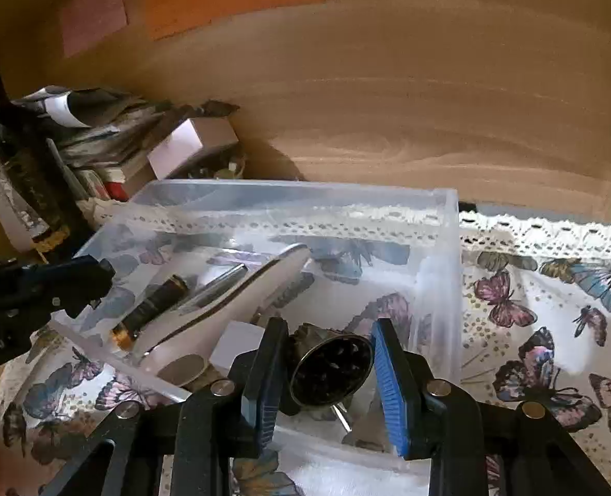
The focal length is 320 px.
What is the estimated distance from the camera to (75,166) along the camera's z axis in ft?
0.881

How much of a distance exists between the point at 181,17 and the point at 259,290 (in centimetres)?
29.6

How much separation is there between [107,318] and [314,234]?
0.668 ft

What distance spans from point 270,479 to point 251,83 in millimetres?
335

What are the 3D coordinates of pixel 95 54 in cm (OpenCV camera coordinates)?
(-29.0, -26.0, 30.0)

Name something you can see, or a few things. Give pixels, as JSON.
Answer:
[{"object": "silver pen", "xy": [225, 281]}, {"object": "dark wine bottle", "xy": [26, 167]}]

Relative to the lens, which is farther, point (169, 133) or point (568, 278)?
point (169, 133)

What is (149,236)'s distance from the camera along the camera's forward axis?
288 millimetres

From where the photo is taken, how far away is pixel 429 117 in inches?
10.52

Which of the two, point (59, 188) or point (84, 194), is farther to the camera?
point (84, 194)

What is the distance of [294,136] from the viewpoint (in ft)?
1.064

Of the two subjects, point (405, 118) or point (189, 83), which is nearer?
point (405, 118)

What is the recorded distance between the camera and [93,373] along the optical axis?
20.0 cm

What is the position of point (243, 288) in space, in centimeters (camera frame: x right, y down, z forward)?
(-4.0, 2.6, 20.2)

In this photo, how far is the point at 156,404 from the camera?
0.583ft

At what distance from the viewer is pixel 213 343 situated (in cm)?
17.9

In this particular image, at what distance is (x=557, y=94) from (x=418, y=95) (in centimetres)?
14.0

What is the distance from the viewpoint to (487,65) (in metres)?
0.213
